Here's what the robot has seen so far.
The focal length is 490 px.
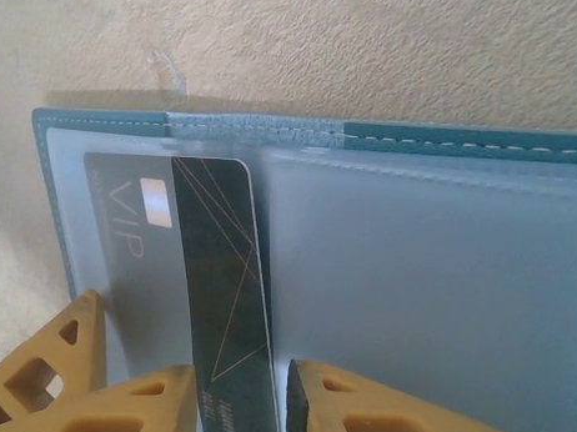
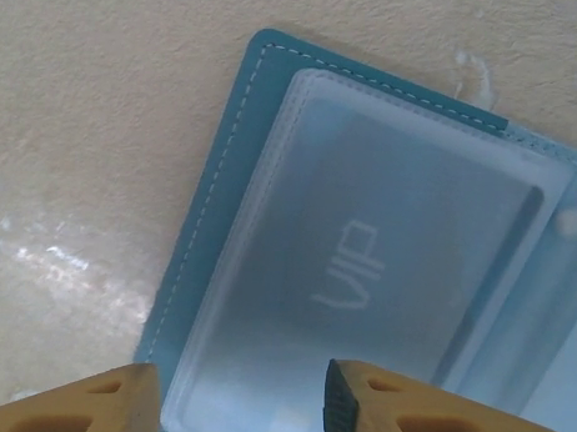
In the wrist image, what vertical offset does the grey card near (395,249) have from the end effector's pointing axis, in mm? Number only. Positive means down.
-15
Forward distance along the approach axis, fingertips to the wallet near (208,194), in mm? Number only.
36
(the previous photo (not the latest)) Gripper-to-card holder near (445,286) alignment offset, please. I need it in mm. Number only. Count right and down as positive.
[+32, -26]
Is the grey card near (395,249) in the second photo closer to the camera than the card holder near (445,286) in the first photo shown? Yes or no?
No
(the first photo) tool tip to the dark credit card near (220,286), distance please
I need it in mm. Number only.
21
